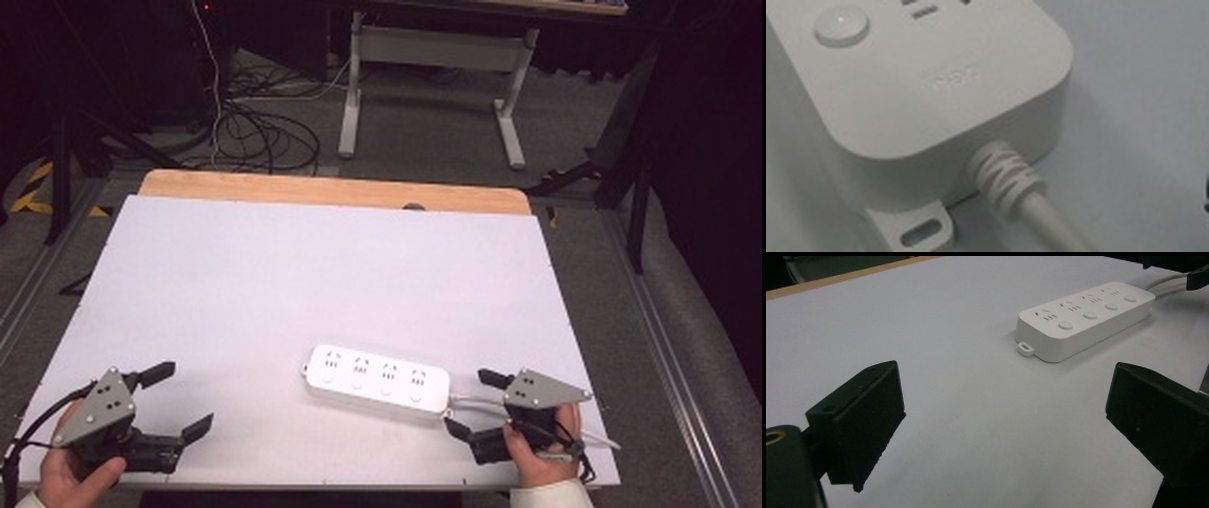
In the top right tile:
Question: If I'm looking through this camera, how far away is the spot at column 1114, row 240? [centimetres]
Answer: 15.0 cm

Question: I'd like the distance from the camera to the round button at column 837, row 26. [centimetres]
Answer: 14.0 cm

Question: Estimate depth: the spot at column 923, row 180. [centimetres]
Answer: 13.1 cm

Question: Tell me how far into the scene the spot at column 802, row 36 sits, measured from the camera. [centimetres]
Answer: 14.1 cm

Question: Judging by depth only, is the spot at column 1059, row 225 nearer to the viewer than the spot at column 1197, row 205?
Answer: Yes

